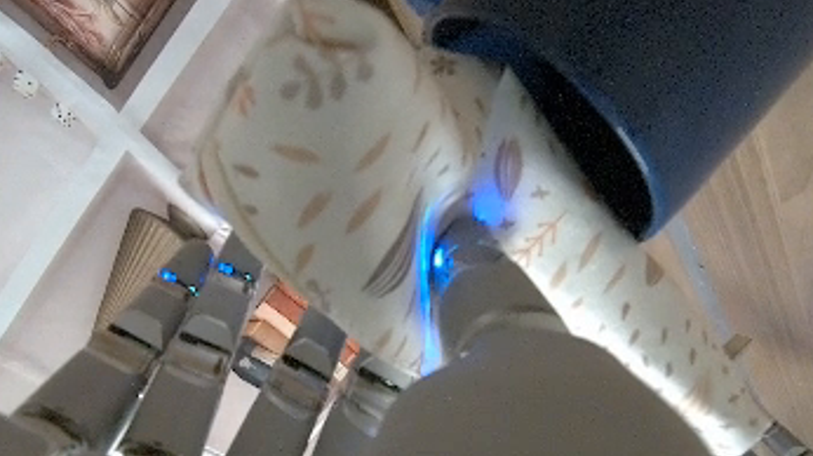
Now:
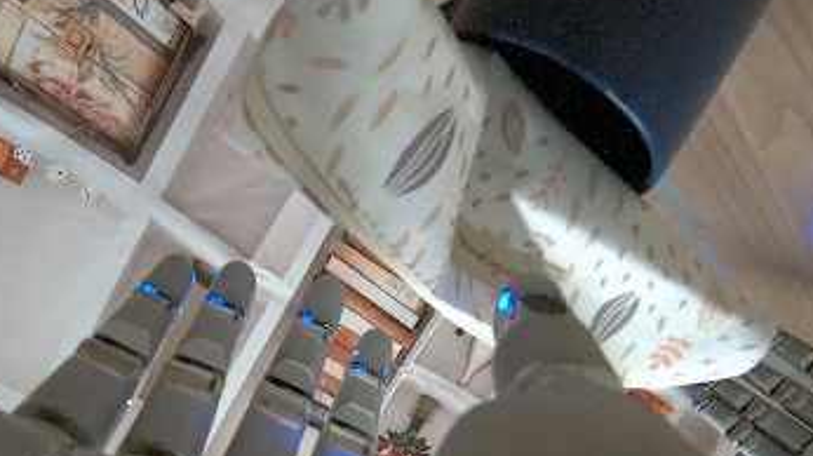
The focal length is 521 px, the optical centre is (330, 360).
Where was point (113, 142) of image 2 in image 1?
[94, 60]
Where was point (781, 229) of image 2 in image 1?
[785, 288]
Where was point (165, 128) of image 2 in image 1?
[153, 54]
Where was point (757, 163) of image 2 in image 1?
[775, 215]
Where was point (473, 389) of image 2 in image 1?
hidden
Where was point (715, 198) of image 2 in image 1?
[723, 242]
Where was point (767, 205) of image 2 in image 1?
[775, 261]
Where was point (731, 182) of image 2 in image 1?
[744, 229]
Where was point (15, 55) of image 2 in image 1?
out of view
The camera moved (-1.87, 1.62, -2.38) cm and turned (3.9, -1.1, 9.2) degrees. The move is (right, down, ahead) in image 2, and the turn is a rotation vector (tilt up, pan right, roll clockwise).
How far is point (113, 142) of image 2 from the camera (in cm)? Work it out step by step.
Match in image 1: (94, 60)
Lens distortion: small, but non-square pixels can throw off triangulation
Depth ≈ 42.4 cm
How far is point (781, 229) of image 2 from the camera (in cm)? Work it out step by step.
Match in image 1: (785, 288)
Lens distortion: small, but non-square pixels can throw off triangulation
Depth ≈ 33.7 cm
